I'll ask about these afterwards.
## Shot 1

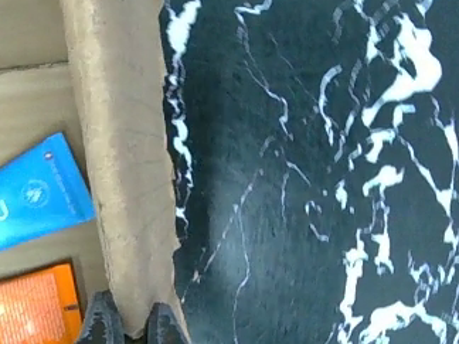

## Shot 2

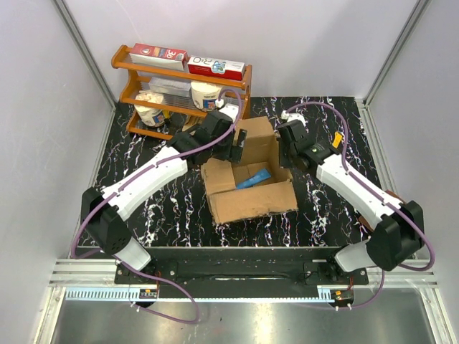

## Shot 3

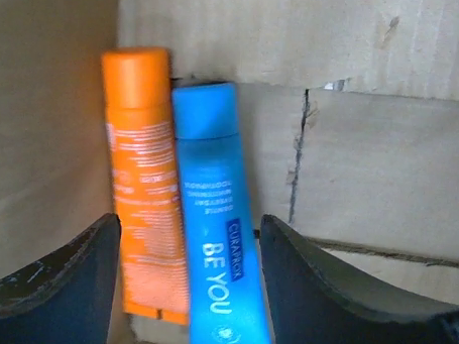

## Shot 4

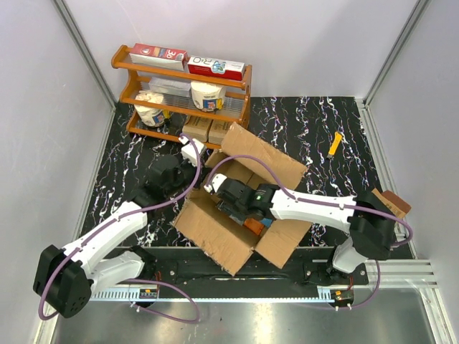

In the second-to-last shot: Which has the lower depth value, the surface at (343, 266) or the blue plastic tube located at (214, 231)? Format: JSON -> {"value": "surface at (343, 266)"}
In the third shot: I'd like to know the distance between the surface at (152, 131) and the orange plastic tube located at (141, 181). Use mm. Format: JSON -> {"value_mm": 26}
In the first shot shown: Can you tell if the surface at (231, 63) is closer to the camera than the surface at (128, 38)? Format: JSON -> {"value": false}
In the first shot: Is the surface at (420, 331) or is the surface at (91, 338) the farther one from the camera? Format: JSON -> {"value": "surface at (420, 331)"}
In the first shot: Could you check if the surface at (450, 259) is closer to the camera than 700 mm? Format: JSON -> {"value": true}
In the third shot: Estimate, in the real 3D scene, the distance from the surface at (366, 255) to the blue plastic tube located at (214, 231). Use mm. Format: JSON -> {"value_mm": 83}
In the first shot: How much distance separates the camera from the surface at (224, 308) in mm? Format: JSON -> {"value_mm": 308}
